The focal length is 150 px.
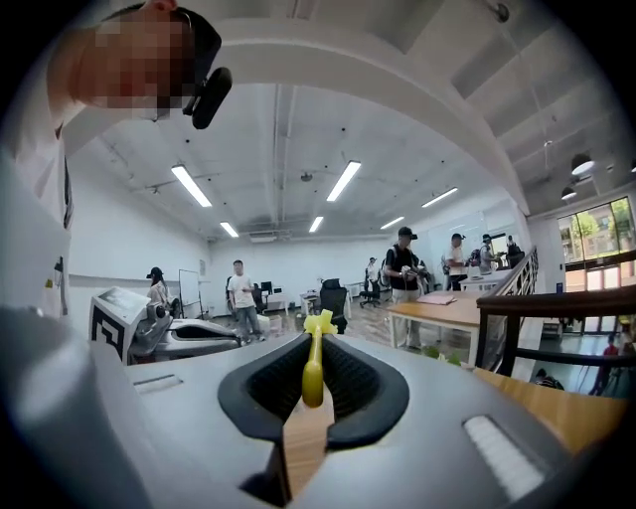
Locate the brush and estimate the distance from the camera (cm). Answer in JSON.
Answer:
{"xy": [313, 367], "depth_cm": 7.5}

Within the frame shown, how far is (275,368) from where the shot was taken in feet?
0.21

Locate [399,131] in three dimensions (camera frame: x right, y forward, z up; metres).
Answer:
(1.619, 2.166, 2.468)

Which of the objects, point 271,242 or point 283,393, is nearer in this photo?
point 283,393

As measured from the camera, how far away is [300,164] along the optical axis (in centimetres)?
296.7

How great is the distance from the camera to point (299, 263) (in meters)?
5.97

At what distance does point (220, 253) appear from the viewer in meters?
5.59

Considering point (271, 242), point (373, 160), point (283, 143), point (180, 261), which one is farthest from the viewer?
point (271, 242)

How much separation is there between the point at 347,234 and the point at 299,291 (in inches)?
119.73

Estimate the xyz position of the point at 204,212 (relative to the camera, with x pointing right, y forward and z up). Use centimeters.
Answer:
(-331.4, 377.5, 140.9)

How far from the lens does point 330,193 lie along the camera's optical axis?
2999 millimetres

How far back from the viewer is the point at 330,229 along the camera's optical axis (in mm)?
6109

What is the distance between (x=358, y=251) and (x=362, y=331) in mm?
3911

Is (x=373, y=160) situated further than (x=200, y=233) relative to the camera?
No

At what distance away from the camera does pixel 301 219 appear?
5.50 metres

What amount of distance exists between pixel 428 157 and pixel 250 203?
4.82m

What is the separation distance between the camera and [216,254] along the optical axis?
5.55m

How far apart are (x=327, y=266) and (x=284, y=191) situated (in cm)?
340.6
